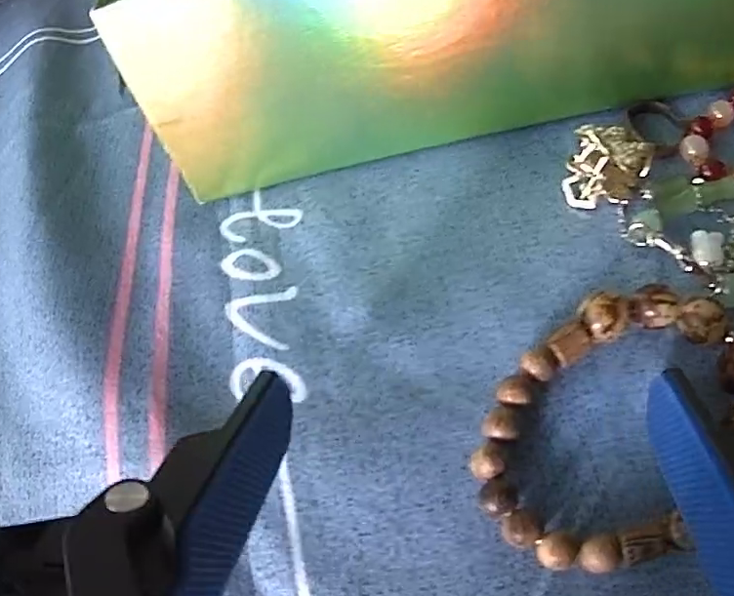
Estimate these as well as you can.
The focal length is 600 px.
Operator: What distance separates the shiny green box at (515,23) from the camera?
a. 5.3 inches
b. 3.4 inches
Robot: a
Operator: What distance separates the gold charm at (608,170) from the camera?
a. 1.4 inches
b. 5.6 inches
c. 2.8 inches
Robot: b
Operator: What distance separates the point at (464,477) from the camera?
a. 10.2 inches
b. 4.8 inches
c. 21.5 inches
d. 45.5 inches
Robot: b
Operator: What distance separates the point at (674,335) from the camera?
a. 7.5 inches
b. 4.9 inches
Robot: b
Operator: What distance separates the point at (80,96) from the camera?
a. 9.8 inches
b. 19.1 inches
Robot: a
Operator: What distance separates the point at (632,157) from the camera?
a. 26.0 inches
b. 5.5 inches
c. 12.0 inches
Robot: b
